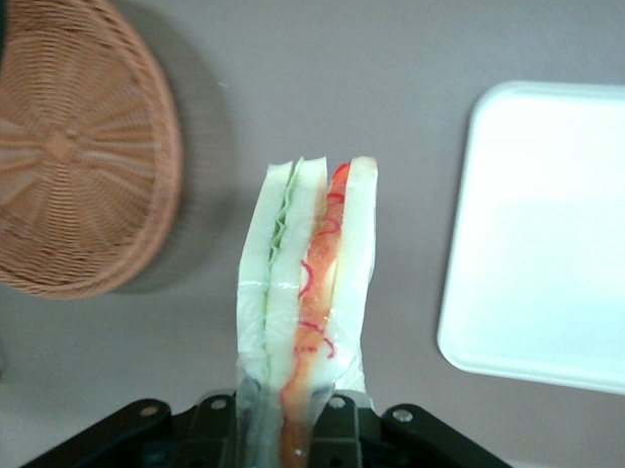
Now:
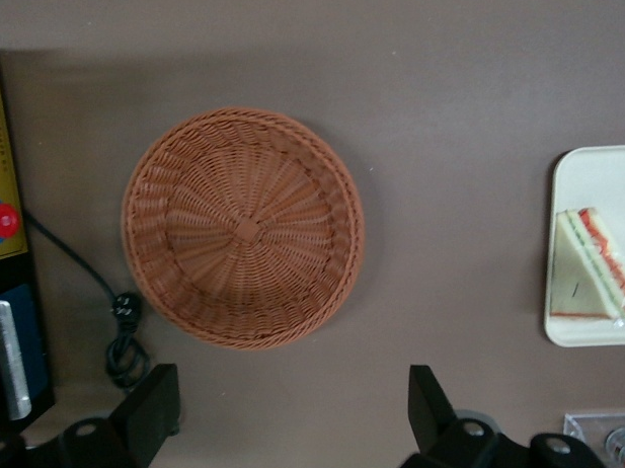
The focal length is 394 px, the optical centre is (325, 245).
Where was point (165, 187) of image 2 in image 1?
out of view
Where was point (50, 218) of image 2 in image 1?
out of view
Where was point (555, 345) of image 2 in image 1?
[449, 365]
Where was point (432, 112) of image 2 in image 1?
[306, 11]
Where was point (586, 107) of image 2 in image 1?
[532, 26]
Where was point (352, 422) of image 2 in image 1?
hidden
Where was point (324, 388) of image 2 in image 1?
[156, 362]
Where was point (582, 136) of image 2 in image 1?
[522, 71]
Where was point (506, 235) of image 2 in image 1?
[397, 203]
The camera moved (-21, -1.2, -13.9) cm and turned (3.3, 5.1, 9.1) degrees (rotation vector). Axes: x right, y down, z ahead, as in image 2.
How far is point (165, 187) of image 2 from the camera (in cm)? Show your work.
Match in image 1: out of view, so can't triangulate
Depth ≈ 49.1 cm
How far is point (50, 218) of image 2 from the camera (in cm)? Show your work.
Match in image 1: out of view, so can't triangulate
Depth ≈ 52.6 cm
